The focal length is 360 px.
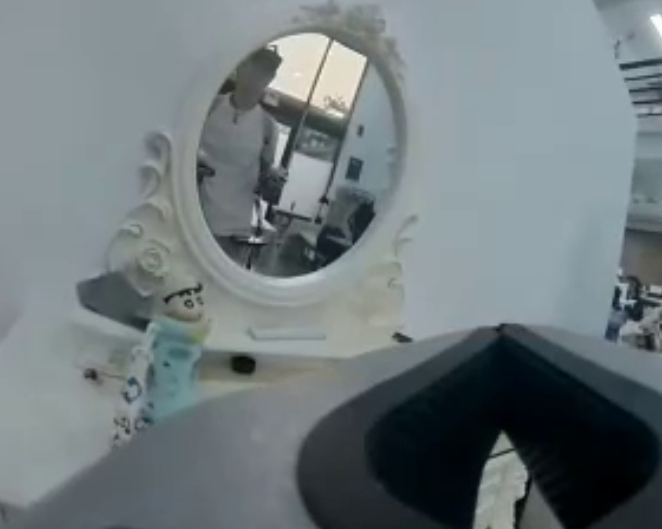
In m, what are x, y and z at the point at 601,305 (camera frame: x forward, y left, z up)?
(1.449, -1.267, -0.283)

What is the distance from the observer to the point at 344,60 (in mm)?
781

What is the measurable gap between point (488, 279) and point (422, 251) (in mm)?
286

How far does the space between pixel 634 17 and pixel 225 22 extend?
612.1 centimetres

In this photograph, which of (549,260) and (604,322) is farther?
(604,322)

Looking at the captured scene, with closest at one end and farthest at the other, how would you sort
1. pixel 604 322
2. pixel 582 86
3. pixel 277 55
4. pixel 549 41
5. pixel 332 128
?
pixel 277 55
pixel 332 128
pixel 549 41
pixel 582 86
pixel 604 322

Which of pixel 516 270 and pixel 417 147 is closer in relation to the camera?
pixel 417 147

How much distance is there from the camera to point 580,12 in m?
0.99

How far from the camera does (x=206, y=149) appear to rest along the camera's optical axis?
2.487 ft

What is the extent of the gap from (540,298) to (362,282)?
0.76m

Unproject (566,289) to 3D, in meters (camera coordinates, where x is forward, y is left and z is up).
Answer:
(1.283, -0.932, -0.152)

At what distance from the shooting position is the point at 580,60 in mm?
1052

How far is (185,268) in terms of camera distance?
2.534 ft

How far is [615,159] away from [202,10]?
1.77 meters

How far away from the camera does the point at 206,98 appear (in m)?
0.71

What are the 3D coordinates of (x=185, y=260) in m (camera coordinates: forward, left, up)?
(0.770, 0.290, 0.000)

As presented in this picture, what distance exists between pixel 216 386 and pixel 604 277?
64.12 inches

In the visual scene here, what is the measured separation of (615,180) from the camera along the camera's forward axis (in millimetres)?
1328

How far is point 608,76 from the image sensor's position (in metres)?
1.16

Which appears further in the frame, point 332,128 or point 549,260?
point 549,260

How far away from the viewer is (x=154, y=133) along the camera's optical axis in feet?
2.27

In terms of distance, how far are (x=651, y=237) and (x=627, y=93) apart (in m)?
4.00

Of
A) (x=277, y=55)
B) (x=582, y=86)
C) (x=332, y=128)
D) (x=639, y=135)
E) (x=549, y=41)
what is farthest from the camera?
(x=639, y=135)
